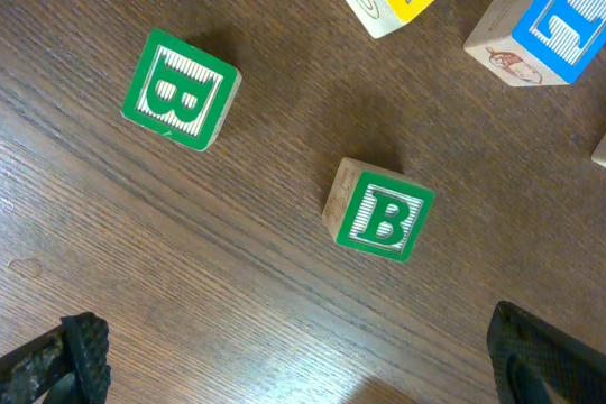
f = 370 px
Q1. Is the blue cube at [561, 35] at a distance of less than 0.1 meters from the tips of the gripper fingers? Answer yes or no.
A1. no

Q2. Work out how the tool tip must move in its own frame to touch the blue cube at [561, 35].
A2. 0.093 meters right, 0.069 meters up and 0.063 meters forward

